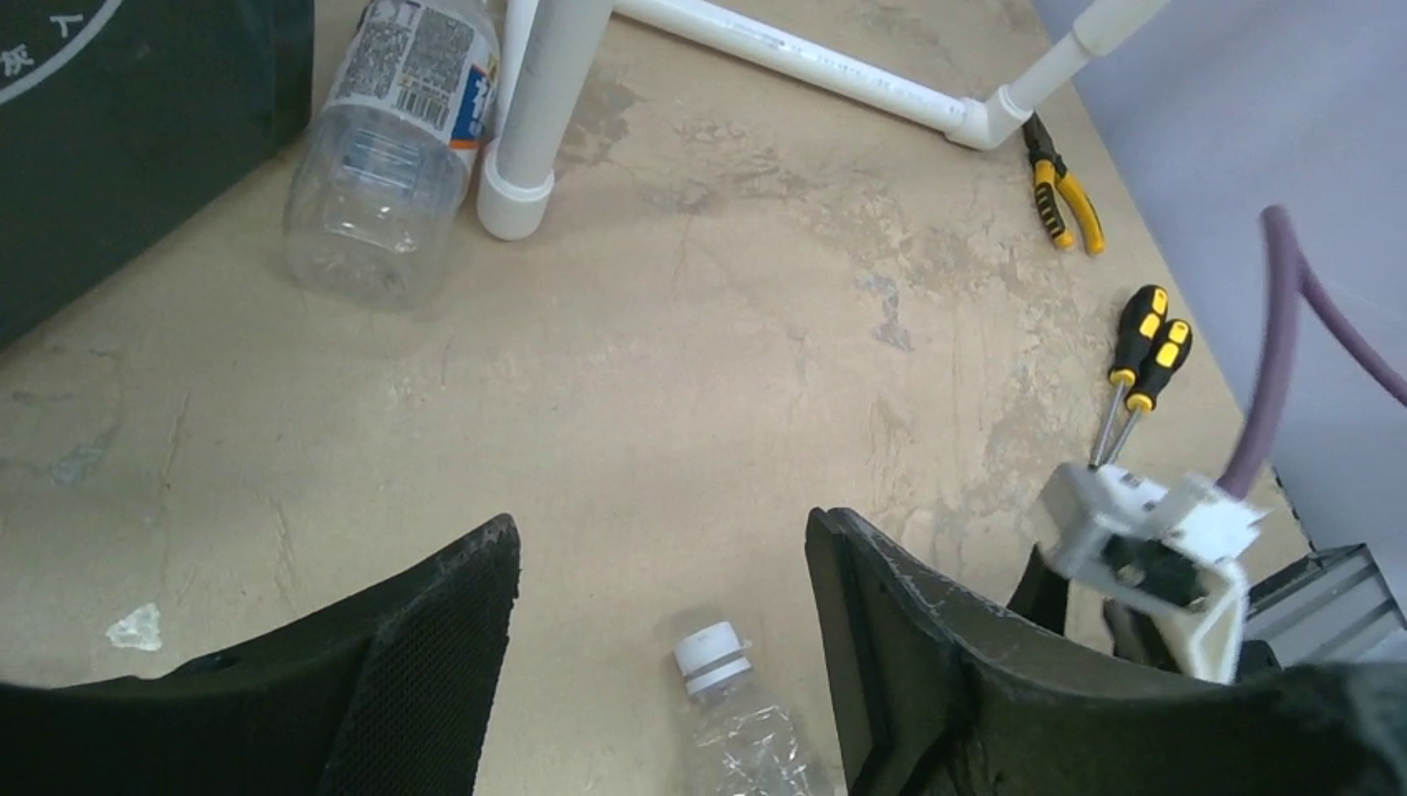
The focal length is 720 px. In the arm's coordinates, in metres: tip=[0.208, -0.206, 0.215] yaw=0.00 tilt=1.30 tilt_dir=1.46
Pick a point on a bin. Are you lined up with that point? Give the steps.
Bin: pixel (133, 133)
Where the gripper would land if lowered vertically: (515, 634)
Offset right in the picture ~ -0.164 m
Offset up in the picture ~ 0.147 m
Picture right, in the arm's axes = (cos(yaw), sin(yaw)) = (cos(0.00), sin(0.00)) = (1.000, 0.000)
Picture up, in the arm's axes = (-sin(yaw), cos(yaw)) = (0.000, 1.000)
Move = offset right * picture right + offset up * picture up = -0.164 * (1.000, 0.000) + 0.147 * (0.000, 1.000) = (-0.164, 0.147) m
Target = tip + move = (0.208, -0.206) + (-0.164, 0.147) = (0.044, -0.059) m
Distance to move = sqrt((-0.164)**2 + 0.147**2) = 0.220 m
Lined up (within 0.02 m)? 0.220 >= 0.02, so no
